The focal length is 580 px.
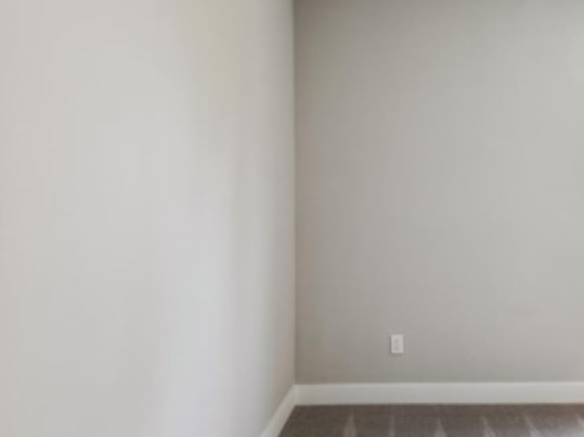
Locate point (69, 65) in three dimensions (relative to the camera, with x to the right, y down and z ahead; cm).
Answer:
(-44, -31, 132)

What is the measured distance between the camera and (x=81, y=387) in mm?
1345

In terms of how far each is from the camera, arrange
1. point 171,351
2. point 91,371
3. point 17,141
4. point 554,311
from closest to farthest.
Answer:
point 17,141
point 91,371
point 171,351
point 554,311

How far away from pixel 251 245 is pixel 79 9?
1.58 m

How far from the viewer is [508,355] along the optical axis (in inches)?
141

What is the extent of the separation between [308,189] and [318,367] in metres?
1.17

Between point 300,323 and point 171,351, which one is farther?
point 300,323

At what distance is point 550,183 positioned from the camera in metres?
3.53

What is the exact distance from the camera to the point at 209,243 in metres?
2.19

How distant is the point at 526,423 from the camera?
319 centimetres

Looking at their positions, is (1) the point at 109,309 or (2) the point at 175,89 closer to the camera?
(1) the point at 109,309

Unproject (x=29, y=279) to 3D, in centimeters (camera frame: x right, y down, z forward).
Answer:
(-46, 11, 118)

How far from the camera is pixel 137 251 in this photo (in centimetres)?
160

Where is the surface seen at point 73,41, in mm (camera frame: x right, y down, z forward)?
(-434, -368, 1331)

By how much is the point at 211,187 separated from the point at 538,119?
93.0 inches

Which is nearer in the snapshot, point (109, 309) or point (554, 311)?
point (109, 309)

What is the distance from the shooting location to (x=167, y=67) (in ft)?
5.90

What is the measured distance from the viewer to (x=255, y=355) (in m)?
2.86

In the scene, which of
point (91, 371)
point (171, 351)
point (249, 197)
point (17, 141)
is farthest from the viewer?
point (249, 197)

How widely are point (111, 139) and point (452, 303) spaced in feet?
9.00

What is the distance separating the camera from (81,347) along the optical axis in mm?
1346

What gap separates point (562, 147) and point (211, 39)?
2422mm

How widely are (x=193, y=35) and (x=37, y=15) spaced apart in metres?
0.84
